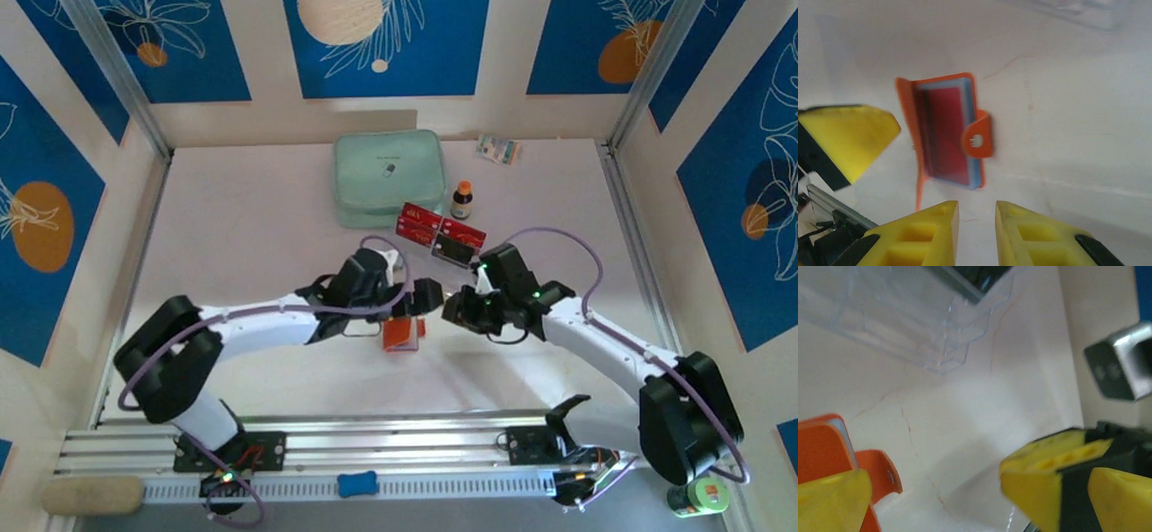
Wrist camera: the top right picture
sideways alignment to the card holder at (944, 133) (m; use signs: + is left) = 0.030
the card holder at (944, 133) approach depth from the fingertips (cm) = 11.6
